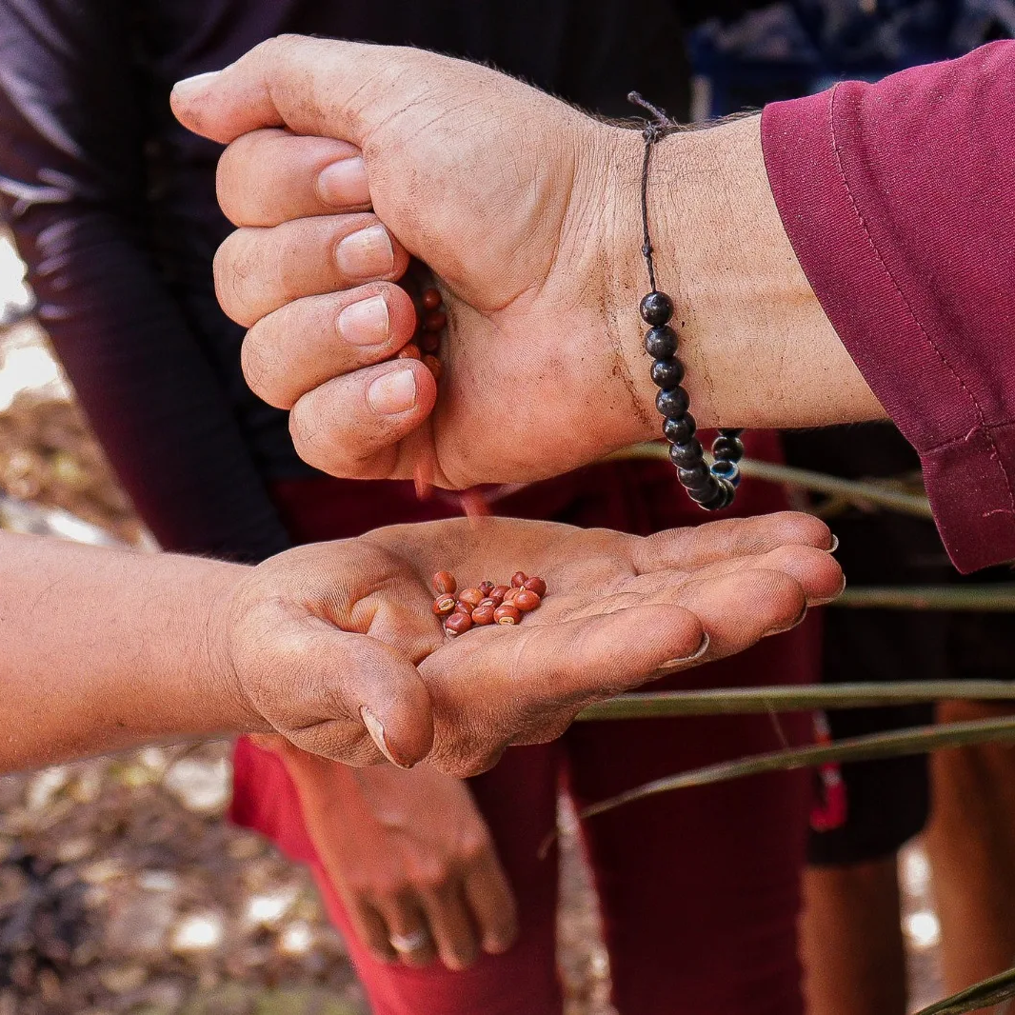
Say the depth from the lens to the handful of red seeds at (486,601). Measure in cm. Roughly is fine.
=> 41
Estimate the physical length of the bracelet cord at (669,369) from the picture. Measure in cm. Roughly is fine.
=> 9
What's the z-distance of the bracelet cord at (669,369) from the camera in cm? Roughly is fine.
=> 42
